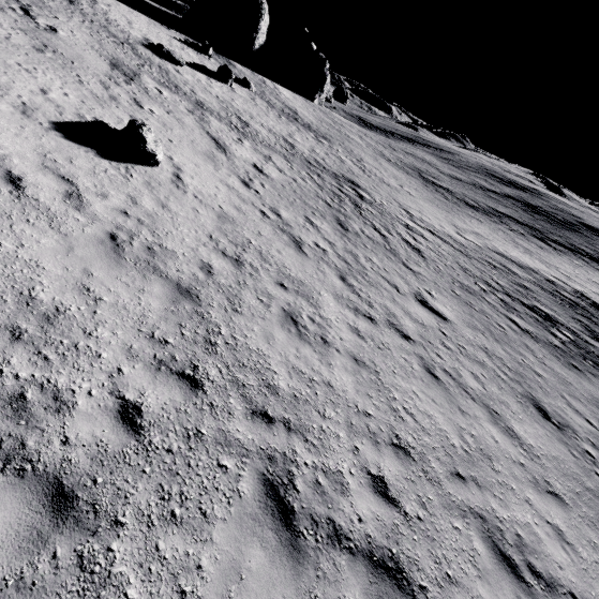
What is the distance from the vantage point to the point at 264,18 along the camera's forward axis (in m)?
37.9

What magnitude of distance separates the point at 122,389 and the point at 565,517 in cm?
901

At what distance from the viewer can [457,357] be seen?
34.3ft

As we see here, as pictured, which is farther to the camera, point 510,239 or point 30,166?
point 510,239

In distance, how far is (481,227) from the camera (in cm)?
3053

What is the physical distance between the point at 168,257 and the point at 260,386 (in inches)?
146

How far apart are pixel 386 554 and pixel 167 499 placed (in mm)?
3192

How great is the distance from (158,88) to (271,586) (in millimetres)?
20617

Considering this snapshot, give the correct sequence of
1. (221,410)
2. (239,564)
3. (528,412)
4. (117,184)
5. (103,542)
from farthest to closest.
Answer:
(528,412) > (117,184) > (221,410) > (239,564) > (103,542)

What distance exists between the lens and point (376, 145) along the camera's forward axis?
150 ft

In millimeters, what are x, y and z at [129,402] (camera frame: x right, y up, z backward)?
(-2391, -1444, -4951)

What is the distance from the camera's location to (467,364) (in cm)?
1038

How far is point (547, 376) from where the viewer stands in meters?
12.0

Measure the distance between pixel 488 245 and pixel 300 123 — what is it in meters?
20.7

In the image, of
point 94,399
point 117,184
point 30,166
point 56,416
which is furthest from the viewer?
point 117,184

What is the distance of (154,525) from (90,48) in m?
20.6

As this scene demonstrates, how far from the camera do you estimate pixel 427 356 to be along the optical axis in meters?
9.73

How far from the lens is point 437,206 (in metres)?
30.7

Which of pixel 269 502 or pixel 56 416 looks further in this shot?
pixel 269 502

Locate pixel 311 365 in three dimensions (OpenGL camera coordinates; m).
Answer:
(0.27, -1.40, -7.29)

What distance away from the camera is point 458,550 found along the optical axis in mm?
5455

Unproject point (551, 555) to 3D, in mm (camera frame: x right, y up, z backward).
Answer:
(4617, -4679, -6132)

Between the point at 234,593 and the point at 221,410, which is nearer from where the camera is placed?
the point at 234,593
